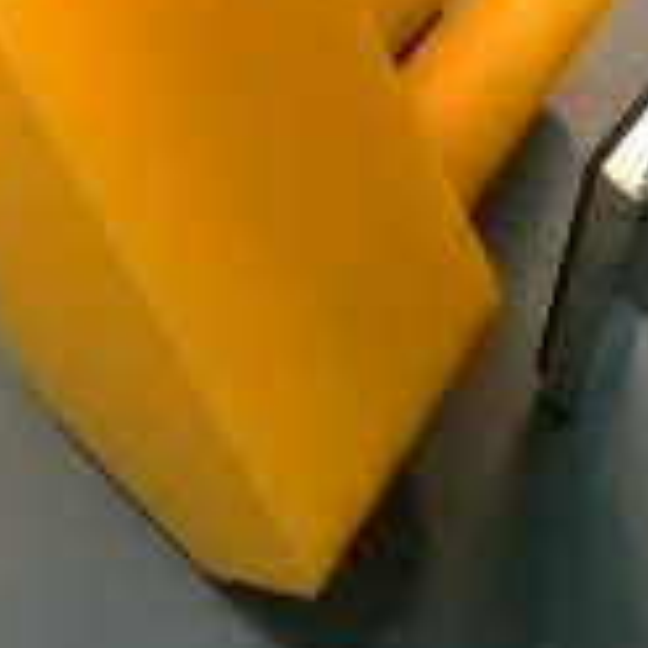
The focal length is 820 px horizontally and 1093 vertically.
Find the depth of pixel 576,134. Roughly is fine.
15 centimetres
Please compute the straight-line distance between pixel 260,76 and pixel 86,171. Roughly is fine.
2 centimetres
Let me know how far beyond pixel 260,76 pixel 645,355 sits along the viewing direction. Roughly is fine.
4 centimetres
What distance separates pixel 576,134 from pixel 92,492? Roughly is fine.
10 centimetres
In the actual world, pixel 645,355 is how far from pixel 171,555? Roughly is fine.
8 centimetres
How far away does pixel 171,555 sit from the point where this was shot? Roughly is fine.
12 centimetres
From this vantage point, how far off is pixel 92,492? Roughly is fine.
13 centimetres
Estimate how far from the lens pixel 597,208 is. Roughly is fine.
10 centimetres
